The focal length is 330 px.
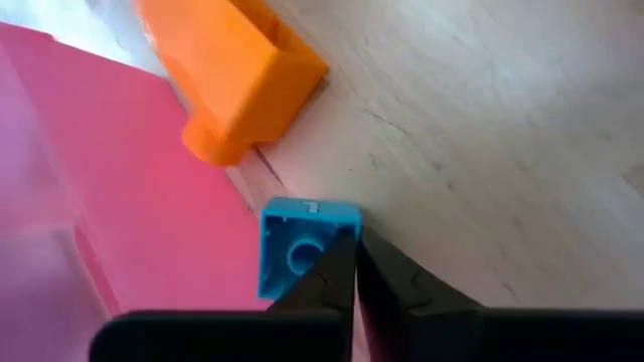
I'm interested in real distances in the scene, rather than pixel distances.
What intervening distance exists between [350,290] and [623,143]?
79 mm

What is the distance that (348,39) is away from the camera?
0.117 metres

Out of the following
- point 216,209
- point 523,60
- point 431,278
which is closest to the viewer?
point 431,278

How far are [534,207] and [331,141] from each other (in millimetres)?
70

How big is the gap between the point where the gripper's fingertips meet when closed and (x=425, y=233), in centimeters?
2.4

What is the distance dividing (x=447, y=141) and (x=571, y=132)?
3.2 centimetres

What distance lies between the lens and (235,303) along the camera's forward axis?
113mm

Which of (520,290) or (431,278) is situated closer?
(431,278)

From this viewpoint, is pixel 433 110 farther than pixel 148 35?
No

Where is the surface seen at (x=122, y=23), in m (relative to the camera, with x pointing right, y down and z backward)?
(-0.117, -0.093, -0.187)

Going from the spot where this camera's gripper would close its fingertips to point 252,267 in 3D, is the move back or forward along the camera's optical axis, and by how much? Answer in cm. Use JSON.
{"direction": "forward", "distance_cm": 2.1}

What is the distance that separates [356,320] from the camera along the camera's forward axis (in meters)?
0.129

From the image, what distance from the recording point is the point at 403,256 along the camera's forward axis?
0.082 metres

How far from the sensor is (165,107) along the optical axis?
0.513 feet

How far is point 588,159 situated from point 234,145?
0.367ft

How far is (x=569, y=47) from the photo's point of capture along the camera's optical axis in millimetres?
85

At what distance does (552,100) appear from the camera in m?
0.088

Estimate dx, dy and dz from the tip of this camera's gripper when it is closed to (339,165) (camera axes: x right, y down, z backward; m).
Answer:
(-0.004, -0.026, -0.015)

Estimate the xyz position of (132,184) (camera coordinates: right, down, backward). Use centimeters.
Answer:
(-6.7, 0.0, -11.2)

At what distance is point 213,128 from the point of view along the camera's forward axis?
11.5 cm

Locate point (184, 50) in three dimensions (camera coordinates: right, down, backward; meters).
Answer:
(-0.050, -0.048, -0.116)

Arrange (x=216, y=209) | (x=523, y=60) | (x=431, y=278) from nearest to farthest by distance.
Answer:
(x=431, y=278) < (x=523, y=60) < (x=216, y=209)

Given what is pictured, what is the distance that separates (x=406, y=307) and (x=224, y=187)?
111 millimetres

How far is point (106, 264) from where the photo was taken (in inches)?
3.49

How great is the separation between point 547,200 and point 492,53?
0.045 metres

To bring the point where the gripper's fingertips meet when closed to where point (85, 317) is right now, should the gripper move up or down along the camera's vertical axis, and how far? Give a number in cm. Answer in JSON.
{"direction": "down", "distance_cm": 7.4}
